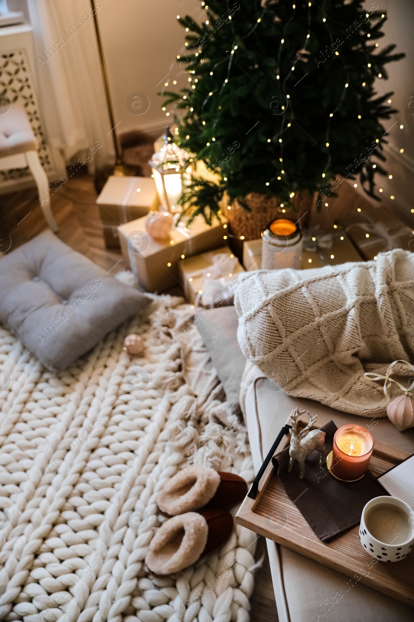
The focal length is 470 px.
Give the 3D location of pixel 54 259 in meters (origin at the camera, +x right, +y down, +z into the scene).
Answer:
(-0.56, -0.19, 1.75)

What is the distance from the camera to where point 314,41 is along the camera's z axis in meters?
1.32

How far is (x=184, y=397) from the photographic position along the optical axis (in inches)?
57.7

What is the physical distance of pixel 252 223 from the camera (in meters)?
1.87

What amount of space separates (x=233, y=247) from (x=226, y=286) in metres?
0.38

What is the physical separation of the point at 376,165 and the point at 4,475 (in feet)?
4.96

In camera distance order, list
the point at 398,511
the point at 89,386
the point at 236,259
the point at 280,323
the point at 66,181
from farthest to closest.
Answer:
1. the point at 66,181
2. the point at 236,259
3. the point at 89,386
4. the point at 280,323
5. the point at 398,511

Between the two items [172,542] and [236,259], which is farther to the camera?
[236,259]

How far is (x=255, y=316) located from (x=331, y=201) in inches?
54.0

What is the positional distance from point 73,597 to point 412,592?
75cm

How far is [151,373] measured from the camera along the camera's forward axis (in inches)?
61.7

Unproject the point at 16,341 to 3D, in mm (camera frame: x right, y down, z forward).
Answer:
(-667, 106, 1659)

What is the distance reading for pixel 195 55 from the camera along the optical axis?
1532 millimetres

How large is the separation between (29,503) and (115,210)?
121cm

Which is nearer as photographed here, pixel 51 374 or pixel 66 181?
pixel 51 374

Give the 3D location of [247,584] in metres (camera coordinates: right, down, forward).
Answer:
(0.09, 0.64, 1.11)

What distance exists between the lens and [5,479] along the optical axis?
4.25ft

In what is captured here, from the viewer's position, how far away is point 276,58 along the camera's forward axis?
146 centimetres

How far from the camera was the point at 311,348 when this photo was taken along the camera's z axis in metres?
1.12

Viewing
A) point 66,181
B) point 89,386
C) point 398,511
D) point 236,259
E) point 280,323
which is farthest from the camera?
point 66,181

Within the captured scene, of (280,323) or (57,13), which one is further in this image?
(57,13)

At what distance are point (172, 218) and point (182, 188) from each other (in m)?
0.14

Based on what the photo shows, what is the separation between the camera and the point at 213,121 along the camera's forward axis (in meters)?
1.51
